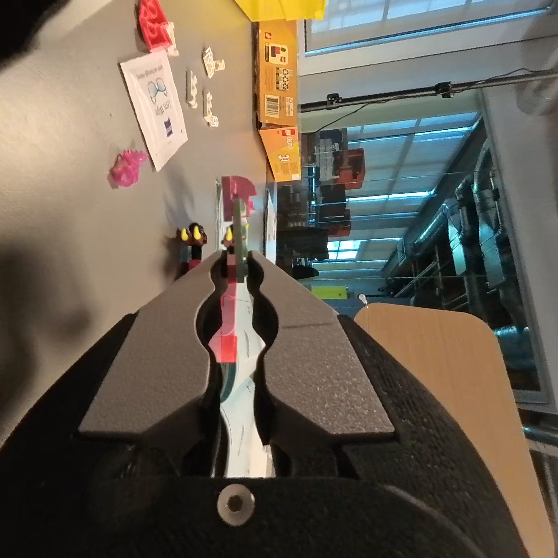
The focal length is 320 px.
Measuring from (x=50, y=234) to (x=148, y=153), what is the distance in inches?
3.29

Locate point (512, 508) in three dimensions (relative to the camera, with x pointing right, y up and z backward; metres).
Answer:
(0.295, -0.297, -0.456)

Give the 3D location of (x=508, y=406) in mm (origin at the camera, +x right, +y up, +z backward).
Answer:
(331, -188, -521)

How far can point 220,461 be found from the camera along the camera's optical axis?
0.271 meters

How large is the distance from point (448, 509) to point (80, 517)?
59 mm

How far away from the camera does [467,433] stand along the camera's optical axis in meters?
0.489

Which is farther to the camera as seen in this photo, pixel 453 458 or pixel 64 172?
pixel 64 172

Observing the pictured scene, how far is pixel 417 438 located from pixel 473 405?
0.532 metres

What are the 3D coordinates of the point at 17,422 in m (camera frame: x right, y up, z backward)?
(-0.076, -0.041, -0.082)

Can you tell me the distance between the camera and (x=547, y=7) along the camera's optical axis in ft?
10.080

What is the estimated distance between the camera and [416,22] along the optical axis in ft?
10.337

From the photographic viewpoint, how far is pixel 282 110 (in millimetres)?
491

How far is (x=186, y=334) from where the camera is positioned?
86 millimetres

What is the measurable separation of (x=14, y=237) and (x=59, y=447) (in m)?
0.062

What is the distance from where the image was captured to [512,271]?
3.572 meters

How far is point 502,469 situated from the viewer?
0.476m

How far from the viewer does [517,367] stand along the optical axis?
12.237 feet

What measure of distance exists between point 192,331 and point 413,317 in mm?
528

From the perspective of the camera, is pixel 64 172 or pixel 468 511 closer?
pixel 468 511

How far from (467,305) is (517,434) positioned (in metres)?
4.881
